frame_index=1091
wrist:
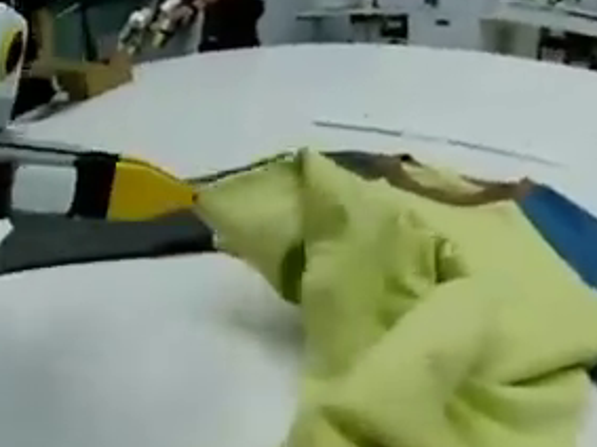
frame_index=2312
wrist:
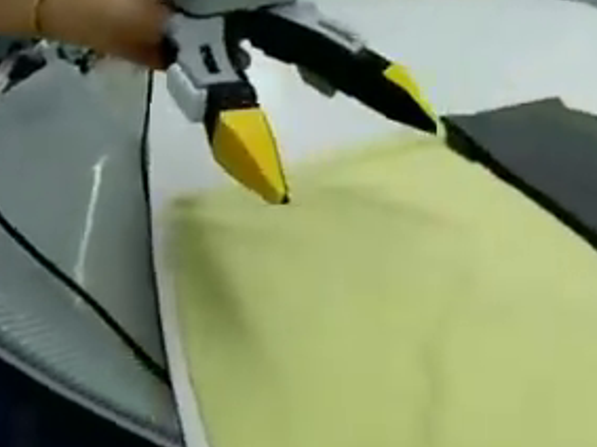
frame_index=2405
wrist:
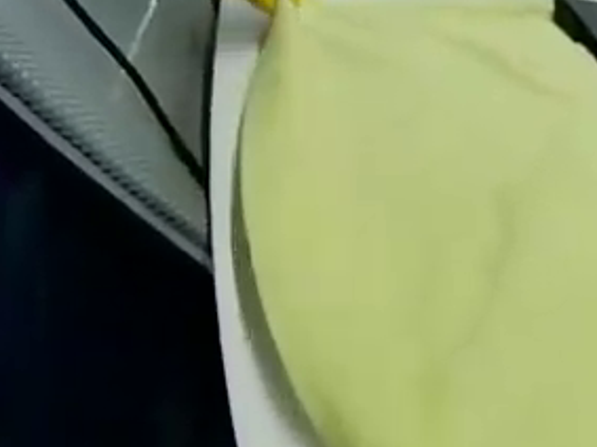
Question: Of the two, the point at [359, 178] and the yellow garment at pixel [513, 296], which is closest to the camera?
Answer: the yellow garment at pixel [513, 296]

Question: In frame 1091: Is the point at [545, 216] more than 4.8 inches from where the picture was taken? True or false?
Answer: true

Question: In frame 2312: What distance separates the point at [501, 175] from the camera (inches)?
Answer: around 12.1 inches

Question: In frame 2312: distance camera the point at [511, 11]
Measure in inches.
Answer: around 35.1 inches

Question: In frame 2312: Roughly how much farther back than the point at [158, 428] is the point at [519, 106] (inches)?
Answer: around 7.5 inches

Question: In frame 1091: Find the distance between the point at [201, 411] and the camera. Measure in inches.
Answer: around 8.1 inches

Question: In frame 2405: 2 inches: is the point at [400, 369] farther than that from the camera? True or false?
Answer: true

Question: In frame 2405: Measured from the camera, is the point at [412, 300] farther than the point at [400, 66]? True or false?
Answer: false

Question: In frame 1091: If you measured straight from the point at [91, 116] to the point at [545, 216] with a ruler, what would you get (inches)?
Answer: around 35.3 inches

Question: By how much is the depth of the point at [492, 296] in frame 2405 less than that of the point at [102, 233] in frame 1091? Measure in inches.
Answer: 9.5 inches

